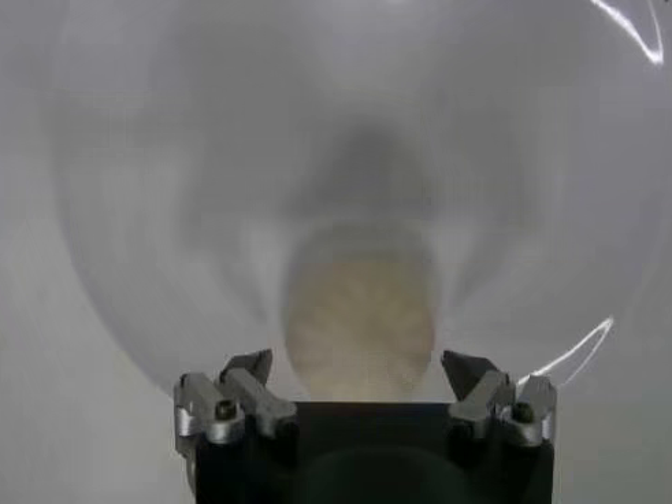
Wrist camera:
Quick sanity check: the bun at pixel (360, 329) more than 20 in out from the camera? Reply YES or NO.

NO.

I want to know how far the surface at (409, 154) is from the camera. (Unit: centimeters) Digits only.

24.7

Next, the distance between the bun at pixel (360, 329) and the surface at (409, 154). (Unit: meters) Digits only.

0.100

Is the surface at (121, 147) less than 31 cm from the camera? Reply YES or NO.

YES.

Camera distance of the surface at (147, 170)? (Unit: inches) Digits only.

9.1

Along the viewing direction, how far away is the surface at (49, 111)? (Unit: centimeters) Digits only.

22.4

